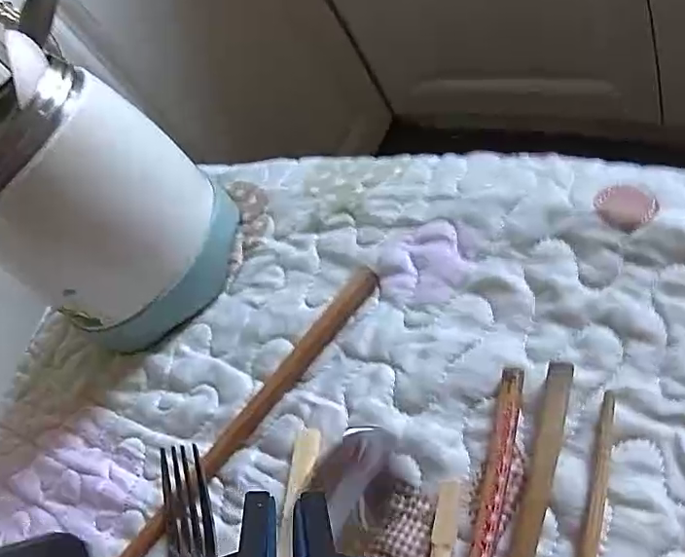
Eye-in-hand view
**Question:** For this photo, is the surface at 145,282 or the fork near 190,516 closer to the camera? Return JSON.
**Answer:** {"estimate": "fork near 190,516"}

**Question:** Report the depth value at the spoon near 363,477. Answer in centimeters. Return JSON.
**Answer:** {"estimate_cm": 18.9}

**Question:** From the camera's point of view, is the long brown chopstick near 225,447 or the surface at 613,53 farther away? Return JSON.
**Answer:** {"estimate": "surface at 613,53"}

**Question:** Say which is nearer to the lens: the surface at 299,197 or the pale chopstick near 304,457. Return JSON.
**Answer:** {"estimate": "pale chopstick near 304,457"}

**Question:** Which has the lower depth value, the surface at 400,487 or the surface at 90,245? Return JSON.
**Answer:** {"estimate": "surface at 400,487"}

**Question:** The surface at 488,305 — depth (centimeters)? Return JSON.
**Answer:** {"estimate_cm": 21.5}

